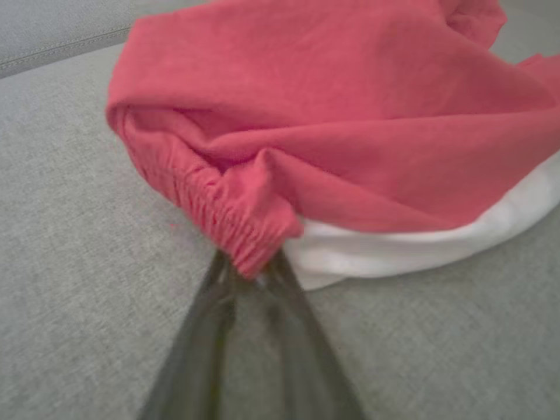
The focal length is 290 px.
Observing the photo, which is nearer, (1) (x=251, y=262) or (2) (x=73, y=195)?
(1) (x=251, y=262)

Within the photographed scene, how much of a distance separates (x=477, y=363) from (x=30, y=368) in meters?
0.139

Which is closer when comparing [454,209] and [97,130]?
[454,209]

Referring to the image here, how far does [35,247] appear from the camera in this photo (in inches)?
3.88

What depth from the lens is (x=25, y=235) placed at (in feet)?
0.331

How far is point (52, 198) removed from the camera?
0.114 metres

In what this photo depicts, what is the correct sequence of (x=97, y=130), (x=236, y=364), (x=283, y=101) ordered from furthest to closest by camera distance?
1. (x=97, y=130)
2. (x=283, y=101)
3. (x=236, y=364)

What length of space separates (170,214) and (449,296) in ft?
0.361

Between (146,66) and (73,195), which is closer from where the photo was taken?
(146,66)

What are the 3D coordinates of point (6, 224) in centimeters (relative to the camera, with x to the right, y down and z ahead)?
(-11.3, 0.6, 10.3)

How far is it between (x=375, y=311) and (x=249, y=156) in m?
0.068

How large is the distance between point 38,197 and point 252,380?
117 millimetres

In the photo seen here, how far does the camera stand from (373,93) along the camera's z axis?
11.3 cm

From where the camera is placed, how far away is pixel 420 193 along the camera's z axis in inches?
4.17

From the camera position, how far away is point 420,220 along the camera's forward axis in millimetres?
104

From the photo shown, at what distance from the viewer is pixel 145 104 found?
3.37 inches

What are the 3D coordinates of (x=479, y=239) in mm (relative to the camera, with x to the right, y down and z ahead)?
(72, 11, 111)

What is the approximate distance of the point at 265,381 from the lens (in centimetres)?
8.2

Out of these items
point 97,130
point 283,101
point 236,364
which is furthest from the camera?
point 97,130

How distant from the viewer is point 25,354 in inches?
3.04

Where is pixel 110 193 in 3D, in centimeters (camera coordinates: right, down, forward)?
(-7.5, -0.7, 11.8)

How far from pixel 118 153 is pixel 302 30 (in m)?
0.102

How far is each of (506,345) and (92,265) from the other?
147 mm
